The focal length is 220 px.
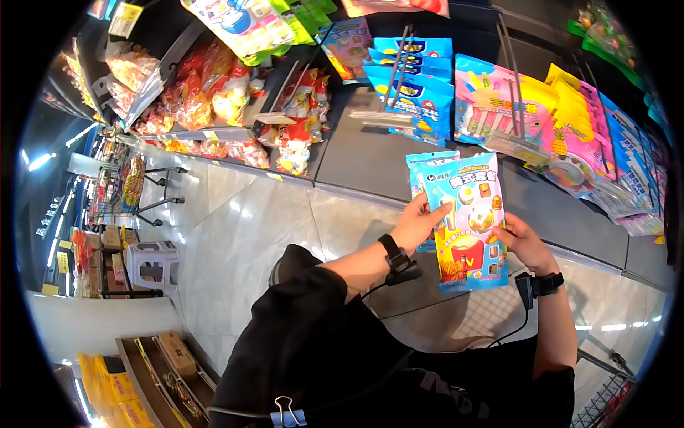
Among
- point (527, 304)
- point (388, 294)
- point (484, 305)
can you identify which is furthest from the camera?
point (388, 294)

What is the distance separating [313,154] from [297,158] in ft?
0.211

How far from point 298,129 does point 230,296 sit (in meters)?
1.071

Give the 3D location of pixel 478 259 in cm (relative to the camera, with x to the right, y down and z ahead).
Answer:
(25.2, 8.2, 37.1)

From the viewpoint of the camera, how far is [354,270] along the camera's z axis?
1.134ft

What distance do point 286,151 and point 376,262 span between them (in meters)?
0.512

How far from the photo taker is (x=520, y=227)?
0.311m

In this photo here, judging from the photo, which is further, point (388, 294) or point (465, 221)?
point (388, 294)

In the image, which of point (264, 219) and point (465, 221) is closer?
point (465, 221)

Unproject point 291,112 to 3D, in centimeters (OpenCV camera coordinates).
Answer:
(-19.7, -35.2, 65.6)

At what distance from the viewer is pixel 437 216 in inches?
14.42

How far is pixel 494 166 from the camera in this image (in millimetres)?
340

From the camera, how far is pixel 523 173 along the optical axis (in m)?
0.458

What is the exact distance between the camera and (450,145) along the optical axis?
552 mm

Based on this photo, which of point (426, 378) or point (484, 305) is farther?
point (484, 305)

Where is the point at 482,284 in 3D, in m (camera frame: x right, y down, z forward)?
(0.276, 0.140, 0.377)

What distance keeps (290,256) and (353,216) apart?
453 mm

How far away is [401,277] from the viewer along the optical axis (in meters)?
0.389

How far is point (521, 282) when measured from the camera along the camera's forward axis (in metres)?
0.293

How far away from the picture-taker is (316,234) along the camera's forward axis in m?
0.905

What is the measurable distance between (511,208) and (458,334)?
0.461 meters

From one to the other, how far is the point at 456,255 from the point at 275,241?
834 millimetres

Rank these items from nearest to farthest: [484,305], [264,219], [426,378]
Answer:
[426,378]
[484,305]
[264,219]
